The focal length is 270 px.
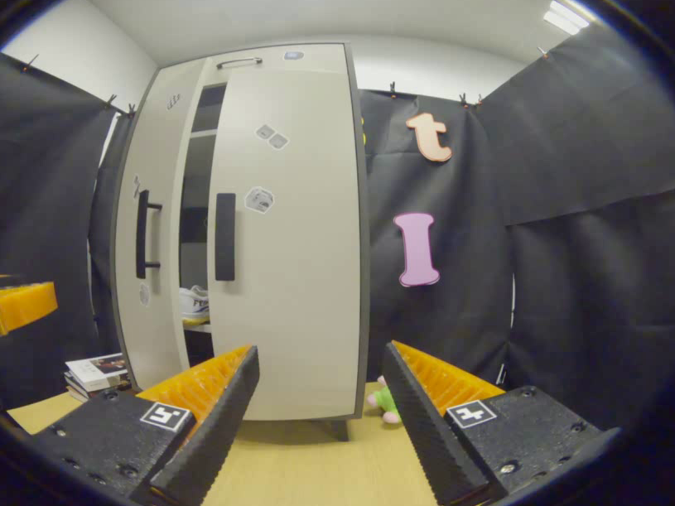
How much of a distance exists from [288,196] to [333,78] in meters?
0.332

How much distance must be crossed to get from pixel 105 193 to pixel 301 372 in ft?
3.681

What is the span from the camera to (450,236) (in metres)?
1.007

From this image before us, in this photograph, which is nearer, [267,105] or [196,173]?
[267,105]

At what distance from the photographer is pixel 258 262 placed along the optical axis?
39.8 centimetres

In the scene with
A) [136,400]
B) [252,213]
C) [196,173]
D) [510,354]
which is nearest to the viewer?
[136,400]

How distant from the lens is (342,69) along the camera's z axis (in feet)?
1.533

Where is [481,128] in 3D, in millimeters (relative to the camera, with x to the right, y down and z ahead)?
(726, -676, 1022)

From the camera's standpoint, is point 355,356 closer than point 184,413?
No

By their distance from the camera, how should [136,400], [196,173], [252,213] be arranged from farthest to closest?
[196,173], [252,213], [136,400]

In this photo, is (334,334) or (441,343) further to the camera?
(441,343)

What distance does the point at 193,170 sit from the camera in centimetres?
65.3

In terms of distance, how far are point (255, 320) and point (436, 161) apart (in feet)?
3.411

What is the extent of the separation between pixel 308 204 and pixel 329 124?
0.185 m

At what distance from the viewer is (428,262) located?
0.996 m

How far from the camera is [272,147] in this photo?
0.409 metres

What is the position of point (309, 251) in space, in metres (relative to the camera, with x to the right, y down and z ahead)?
(-0.045, -0.003, 0.422)

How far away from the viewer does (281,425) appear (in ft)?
1.646

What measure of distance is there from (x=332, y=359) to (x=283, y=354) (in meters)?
0.085

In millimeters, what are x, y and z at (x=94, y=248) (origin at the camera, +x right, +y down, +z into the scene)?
(-1035, -14, 770)

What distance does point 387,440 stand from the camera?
459 mm

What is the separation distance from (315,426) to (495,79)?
2.150 m

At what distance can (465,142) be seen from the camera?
3.392ft
